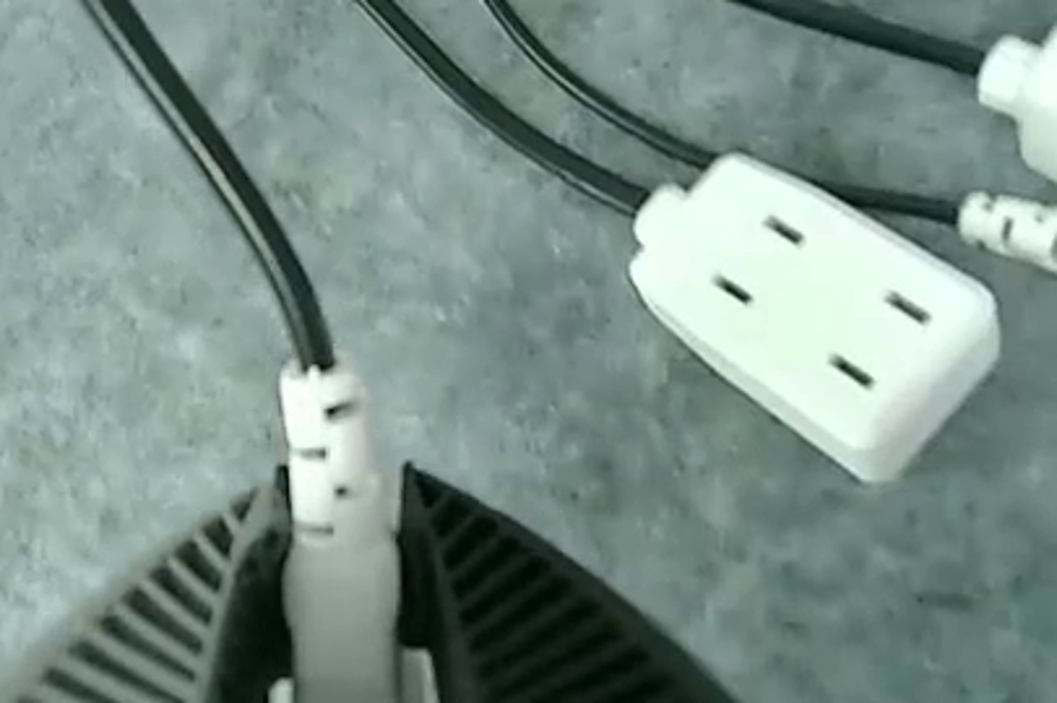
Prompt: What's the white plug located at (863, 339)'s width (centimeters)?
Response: 3.1 centimeters

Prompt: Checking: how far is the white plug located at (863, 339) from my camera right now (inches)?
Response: It's about 6.7 inches away.

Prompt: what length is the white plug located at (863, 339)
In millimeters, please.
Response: Roughly 56 millimeters.

